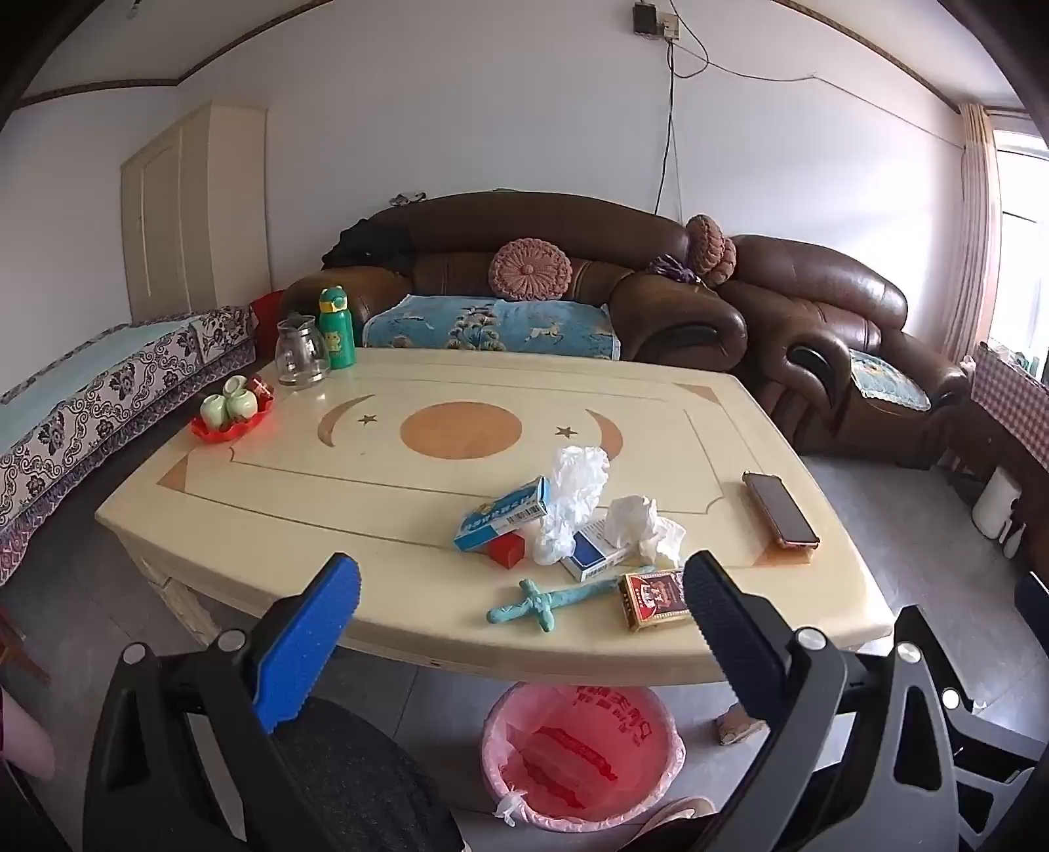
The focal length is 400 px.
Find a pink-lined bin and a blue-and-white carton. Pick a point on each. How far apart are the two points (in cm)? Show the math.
Pink-lined bin: pixel (584, 754), depth ≈ 57.0 cm
Blue-and-white carton: pixel (502, 515), depth ≈ 42.4 cm
Difference in the image plane ≈ 51.5 cm
Depth difference = 57.0 - 42.4 = 14.6 cm
Distance = √(difference in the image plane² + depth difference²) = √(51.5² + 14.6²) = 53.5 cm
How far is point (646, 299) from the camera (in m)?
1.313
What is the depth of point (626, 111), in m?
1.526
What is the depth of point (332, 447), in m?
0.631
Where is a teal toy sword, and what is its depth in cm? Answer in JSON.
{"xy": [558, 600], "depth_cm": 38.6}
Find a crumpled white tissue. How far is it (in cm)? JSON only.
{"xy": [640, 525], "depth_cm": 43.4}
